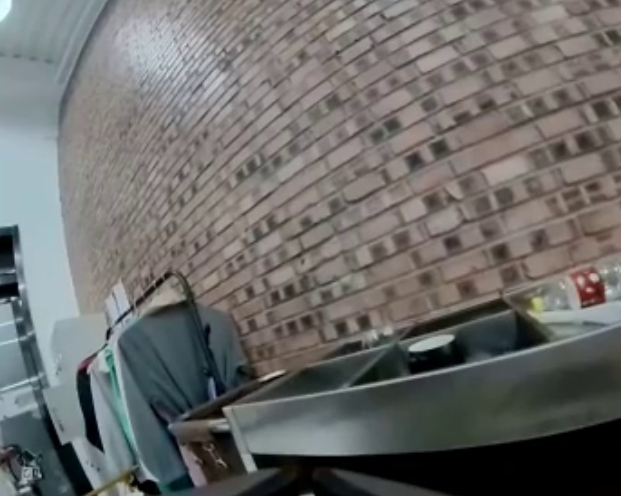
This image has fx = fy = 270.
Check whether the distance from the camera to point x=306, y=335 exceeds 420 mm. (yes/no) yes
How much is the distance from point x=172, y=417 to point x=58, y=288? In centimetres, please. 276.2 cm
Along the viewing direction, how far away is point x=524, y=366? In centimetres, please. 16.5 cm
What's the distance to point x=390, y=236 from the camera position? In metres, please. 0.720 m
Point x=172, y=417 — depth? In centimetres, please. 66.6 cm
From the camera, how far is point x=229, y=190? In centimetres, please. 104.0 cm
